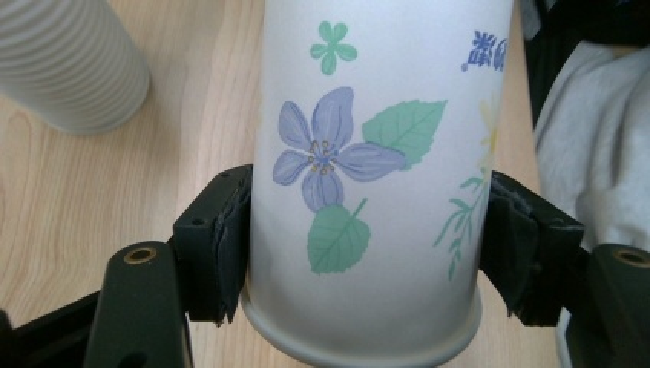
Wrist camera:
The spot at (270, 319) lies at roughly 7.7 centimeters from the camera.
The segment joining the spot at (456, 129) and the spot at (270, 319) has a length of 5.8 centimeters.
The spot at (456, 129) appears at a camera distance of 6.2 centimeters.
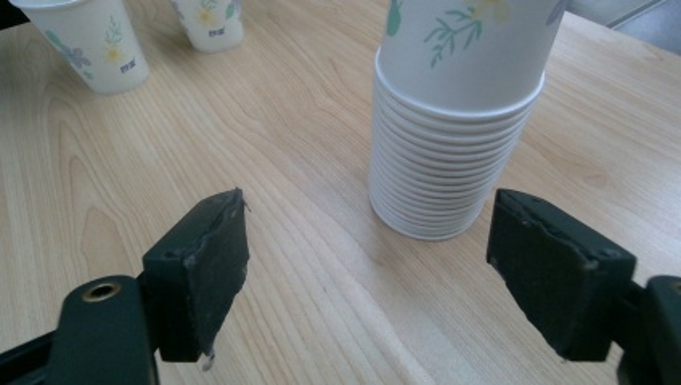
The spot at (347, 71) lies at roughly 31.2 centimeters from the camera.
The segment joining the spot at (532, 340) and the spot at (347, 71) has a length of 24.7 centimeters.
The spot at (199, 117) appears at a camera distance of 28.1 centimeters.
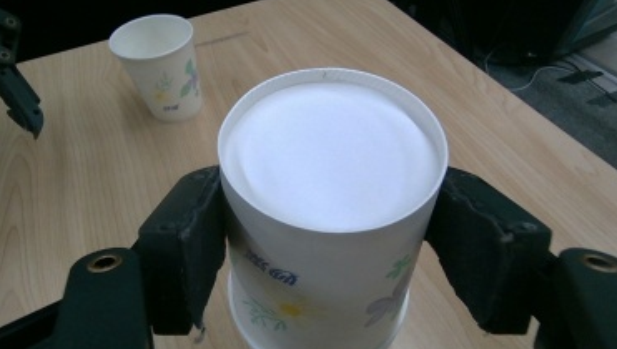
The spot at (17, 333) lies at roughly 6.1 centimeters from the camera.
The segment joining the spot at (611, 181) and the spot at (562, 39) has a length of 125.2 centimeters.
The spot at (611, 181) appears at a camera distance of 30.2 centimeters.
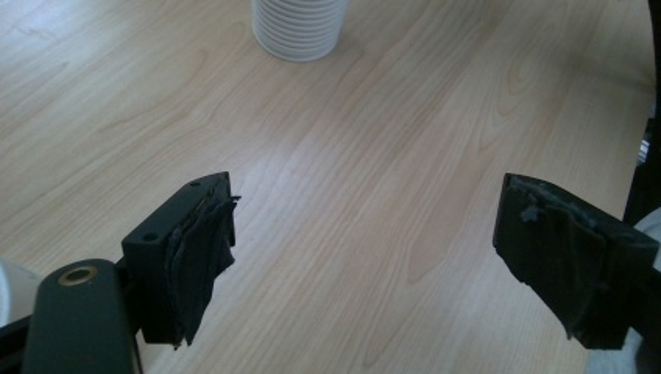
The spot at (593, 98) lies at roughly 32.4 centimeters from the camera.
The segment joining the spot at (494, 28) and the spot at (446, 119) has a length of 13.8 centimeters.
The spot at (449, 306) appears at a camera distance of 21.7 centimeters.
